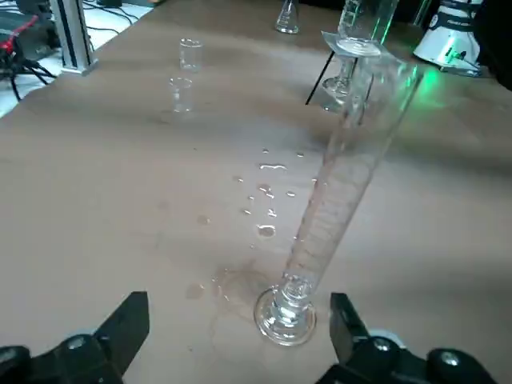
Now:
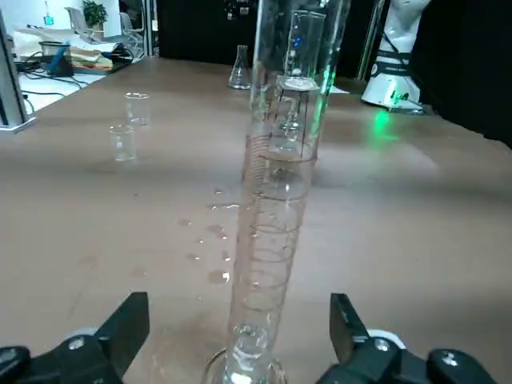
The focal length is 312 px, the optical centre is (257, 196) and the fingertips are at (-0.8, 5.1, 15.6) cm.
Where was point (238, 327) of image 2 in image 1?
[288, 275]
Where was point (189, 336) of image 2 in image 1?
[244, 274]
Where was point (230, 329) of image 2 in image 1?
[283, 275]
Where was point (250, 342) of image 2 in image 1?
[296, 286]
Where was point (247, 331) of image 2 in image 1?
[294, 279]
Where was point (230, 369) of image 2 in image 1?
[279, 303]
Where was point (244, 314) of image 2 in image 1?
[294, 267]
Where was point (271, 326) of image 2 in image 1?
[314, 278]
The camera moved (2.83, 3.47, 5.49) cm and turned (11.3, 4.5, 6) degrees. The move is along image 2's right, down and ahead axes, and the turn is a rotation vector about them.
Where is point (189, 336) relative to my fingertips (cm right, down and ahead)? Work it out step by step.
In image 1: (244, 274)
Lens distortion: small
Corrected for the turn = (244, 274) rotated by (-11.3, -4.5, -6) degrees = (230, 347)
Disparity in x = 230 - 189 = 41 px
Pixels from centre = 230 - 257 = -27 px
Depth = (focal length * move right - pixels from centre * move ahead) / disparity = (312 * 2.83 - (-27) * 5.49) / 41 = (882.96 - (-148.23)) / 41 = 1031.19 / 41 = 25.2 cm
Right of the camera = (x - centre x) * depth / focal length = (189 - 257) * 25.2 / 312 = -5.5 cm
Down from the camera = (y - centre y) * depth / focal length = (336 - 196) * 25.2 / 312 = 11.3 cm
From the fingertips = (right, down, depth) - fingertips = (-5.5, 11.3, 25.2) - (-0.8, 5.1, 15.6) = (-4.7, 6.2, 9.6) cm
Is that point where the fingertips would close? no
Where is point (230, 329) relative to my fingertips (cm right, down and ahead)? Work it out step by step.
In image 1: (283, 275)
Lens distortion: small
Corrected for the turn = (283, 275) rotated by (-11.3, -4.5, -6) degrees = (271, 342)
Disparity in x = 271 - 230 = 41 px
Pixels from centre = 271 - 257 = 14 px
Depth = (focal length * move right - pixels from centre * move ahead) / disparity = (312 * 2.83 - 14 * 5.49) / 41 = (882.96 - 76.86) / 41 = 806.1 / 41 = 19.7 cm
Right of the camera = (x - centre x) * depth / focal length = (230 - 257) * 19.7 / 312 = -1.7 cm
Down from the camera = (y - centre y) * depth / focal length = (329 - 196) * 19.7 / 312 = 8.4 cm
From the fingertips = (right, down, depth) - fingertips = (-1.7, 8.4, 19.7) - (-0.8, 5.1, 15.6) = (-0.9, 3.3, 4.1) cm
Is that point where the fingertips would close? no
